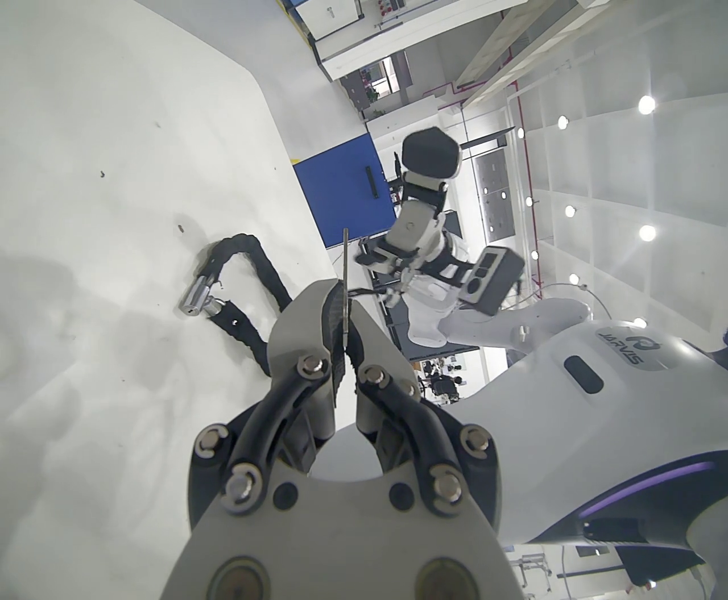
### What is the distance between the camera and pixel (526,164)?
5392 millimetres from the camera.

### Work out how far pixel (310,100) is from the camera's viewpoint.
Somewhere near 3992 millimetres.

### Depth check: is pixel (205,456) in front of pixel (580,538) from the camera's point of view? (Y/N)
Y

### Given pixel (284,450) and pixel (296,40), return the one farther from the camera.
Pixel (296,40) is further.

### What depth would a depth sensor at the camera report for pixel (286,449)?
Its depth is about 76 millimetres.

